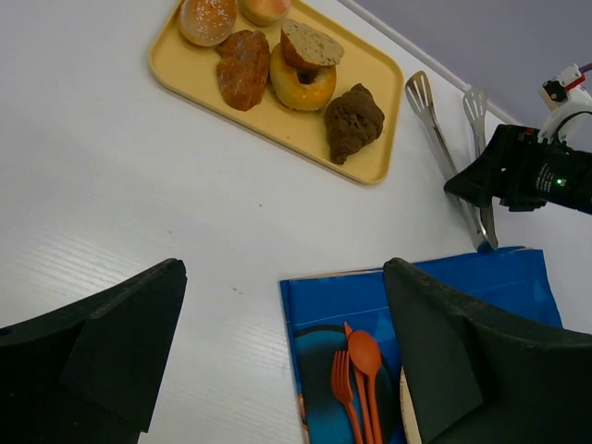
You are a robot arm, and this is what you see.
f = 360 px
> What's the depth to point (225, 126)?
A: 856 millimetres
B: 394 millimetres
B
> Guess how far point (271, 401) is from the lens.
A: 608 millimetres
B: 331 millimetres
B
> Say which is more distant from the camera: point (8, 263) or point (57, 48).
A: point (8, 263)
B: point (57, 48)
B
> Is point (181, 65) at a shallower depth than point (77, 393)?
A: Yes
B: No
B
> Please determine how far apart point (181, 65) and point (8, 263) are.
A: 253 millimetres
B: 741 millimetres
C: 433 millimetres
A
> Say whether point (124, 17) is located less than 250 millimetres from the camera that shot this.
A: No
B: Yes
A
> How far apart, point to point, are point (225, 126) and point (77, 393)?
A: 88 millimetres
B: 351 millimetres
C: 139 millimetres
D: 221 millimetres
B
> Distance of point (57, 48) relative to point (124, 17)?
A: 81 millimetres
B: 150 millimetres
A
